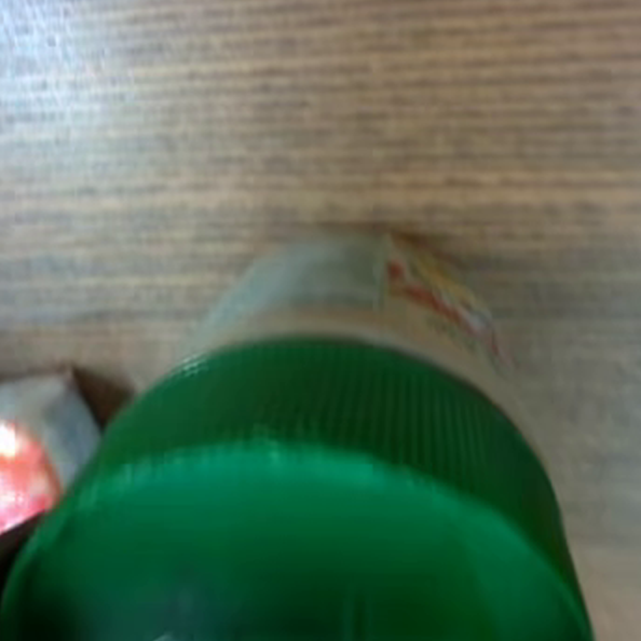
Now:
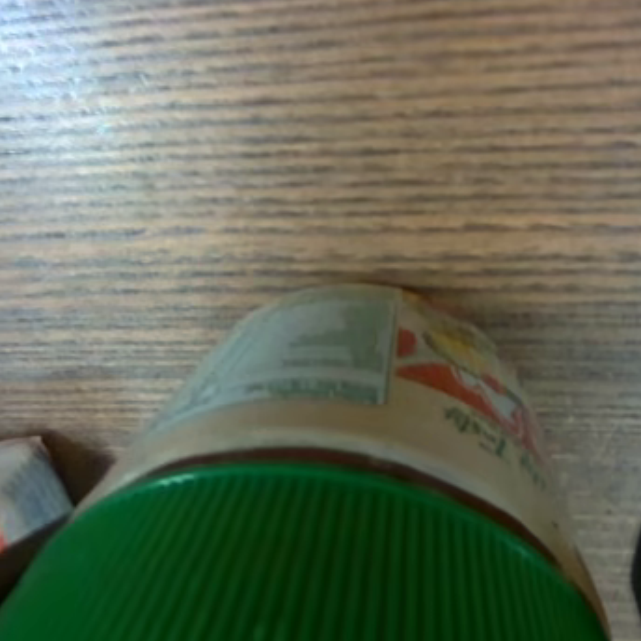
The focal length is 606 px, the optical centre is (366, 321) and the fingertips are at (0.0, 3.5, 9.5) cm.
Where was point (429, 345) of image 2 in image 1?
[415, 277]
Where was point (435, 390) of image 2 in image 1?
[418, 305]
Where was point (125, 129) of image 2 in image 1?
[150, 97]
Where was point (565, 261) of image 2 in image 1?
[531, 213]
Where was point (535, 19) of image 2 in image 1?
[505, 2]
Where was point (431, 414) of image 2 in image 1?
[414, 320]
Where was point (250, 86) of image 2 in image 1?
[260, 59]
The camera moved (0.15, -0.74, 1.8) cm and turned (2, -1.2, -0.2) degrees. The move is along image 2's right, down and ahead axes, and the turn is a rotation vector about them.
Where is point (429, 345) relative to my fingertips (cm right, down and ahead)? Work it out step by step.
Same point in image 1: (415, 277)
Lens distortion: small
Without the rotation = (415, 277) rotated by (-2, 1.2, 0.2) degrees = (428, 298)
Parallax in y = 298 - 345 = -47 px
Pixels from centre = 298 - 321 = -23 px
Depth = (focal length * move down - pixels from centre * move ahead) / parallax = (606 * (-0.74) - (-23) * 1.8) / (-47) = (-448.44 - (-41.4)) / (-47) = -407.04 / (-47) = 8.7 cm
Right of the camera = (x - centre x) * depth / focal length = (429 - 366) * 8.7 / 606 = 0.9 cm
Down from the camera = (y - centre y) * depth / focal length = (345 - 321) * 8.7 / 606 = 0.3 cm
Offset = (right, down, depth) - fingertips = (0.9, 0.3, 8.7) - (0.0, 3.5, 9.5) = (0.9, -3.2, -0.8) cm
Would closing now pinch that exact spot? no
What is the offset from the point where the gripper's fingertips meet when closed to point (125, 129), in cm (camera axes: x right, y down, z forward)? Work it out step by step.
Same point in image 1: (150, 97)
Lens distortion: small
Without the rotation = (150, 97) rotated by (-2, 1.2, 0.2) degrees = (167, 122)
Parallax in x = 167 - 125 = 42 px
Pixels from centre = 167 - 366 = -199 px
Depth = (focal length * move right - pixels from centre * move ahead) / parallax = (606 * 0.15 - (-199) * 1.8) / 42 = (90.9 - (-358.2)) / 42 = 449.1 / 42 = 10.7 cm
Right of the camera = (x - centre x) * depth / focal length = (125 - 366) * 10.7 / 606 = -4.3 cm
Down from the camera = (y - centre y) * depth / focal length = (129 - 321) * 10.7 / 606 = -3.4 cm
Offset = (right, down, depth) - fingertips = (-4.3, -3.4, 10.7) - (0.0, 3.5, 9.5) = (-4.3, -6.9, 1.2) cm
Would closing now pinch that exact spot? no
